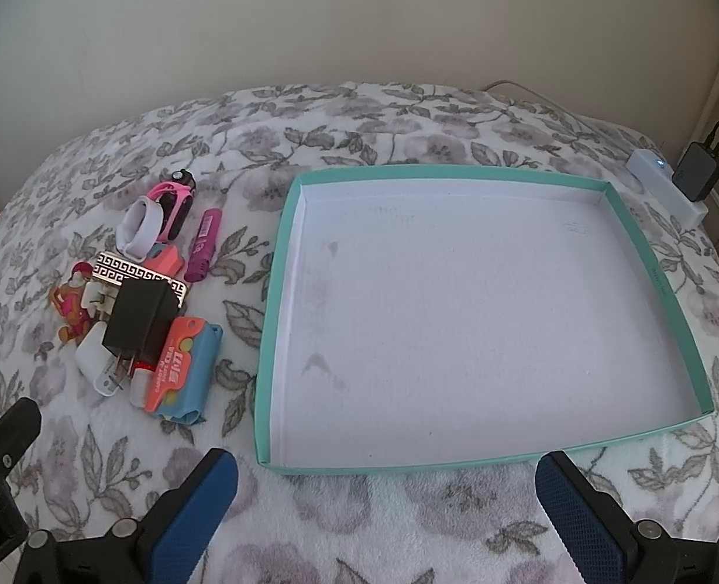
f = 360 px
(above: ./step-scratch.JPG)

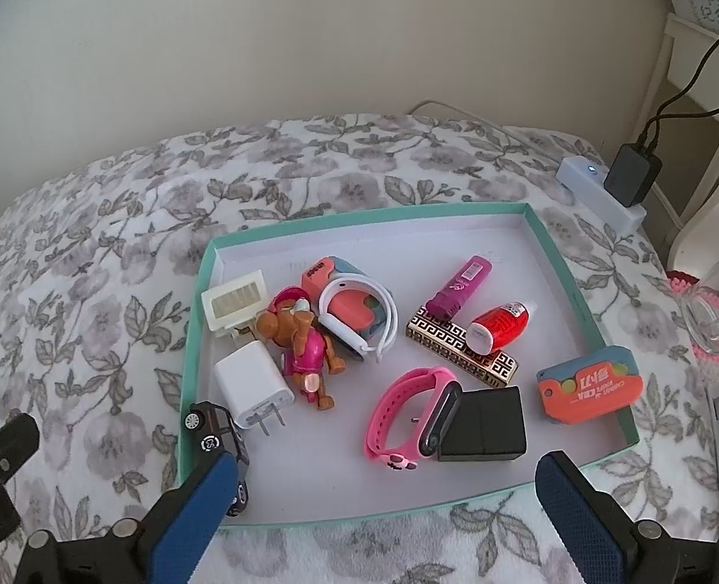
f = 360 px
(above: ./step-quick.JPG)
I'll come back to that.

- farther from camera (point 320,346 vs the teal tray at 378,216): The teal tray at 378,216.
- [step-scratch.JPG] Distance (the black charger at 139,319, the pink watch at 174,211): 12.7 cm.
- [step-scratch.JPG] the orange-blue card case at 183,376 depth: 20.3 cm.
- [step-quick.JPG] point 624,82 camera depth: 38.6 cm.
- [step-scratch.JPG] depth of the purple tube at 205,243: 28.5 cm.
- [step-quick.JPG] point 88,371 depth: 26.1 cm.
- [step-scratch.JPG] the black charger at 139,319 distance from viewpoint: 20.2 cm.
